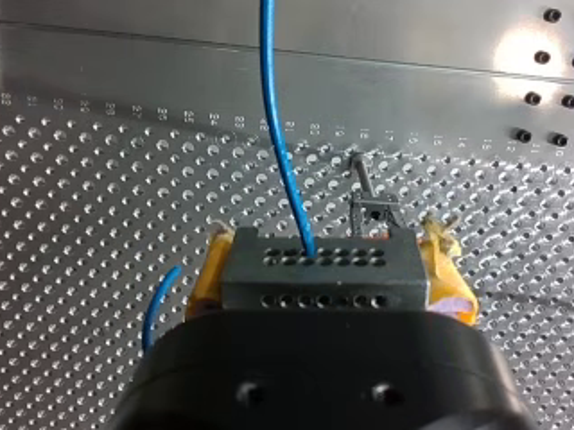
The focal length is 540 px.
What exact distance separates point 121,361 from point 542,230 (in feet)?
1.48

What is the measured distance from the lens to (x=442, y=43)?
44.7 cm

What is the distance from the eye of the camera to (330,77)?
46.3cm

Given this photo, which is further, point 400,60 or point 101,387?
point 101,387

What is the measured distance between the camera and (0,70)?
0.47m

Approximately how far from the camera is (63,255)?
0.54m

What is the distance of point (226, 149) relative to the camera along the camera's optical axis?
0.49 m

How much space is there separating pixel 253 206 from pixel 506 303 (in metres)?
0.28

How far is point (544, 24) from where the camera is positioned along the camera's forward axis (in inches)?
17.17

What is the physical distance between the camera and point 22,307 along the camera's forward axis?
564 millimetres

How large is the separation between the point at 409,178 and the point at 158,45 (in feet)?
0.80

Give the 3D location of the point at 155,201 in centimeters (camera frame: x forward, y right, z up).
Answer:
(51.1, -12.1, 1.2)

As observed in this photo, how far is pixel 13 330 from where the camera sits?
0.57m

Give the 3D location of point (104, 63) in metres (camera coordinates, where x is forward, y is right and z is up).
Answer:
(0.468, -0.151, 0.126)

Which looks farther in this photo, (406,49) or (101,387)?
(101,387)

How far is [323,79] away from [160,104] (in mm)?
142

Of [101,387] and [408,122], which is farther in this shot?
[101,387]

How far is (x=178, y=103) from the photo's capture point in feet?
1.56

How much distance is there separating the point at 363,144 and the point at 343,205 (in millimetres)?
59

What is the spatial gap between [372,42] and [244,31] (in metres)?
0.10

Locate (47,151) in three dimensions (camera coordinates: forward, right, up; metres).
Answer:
(0.497, -0.210, 0.056)
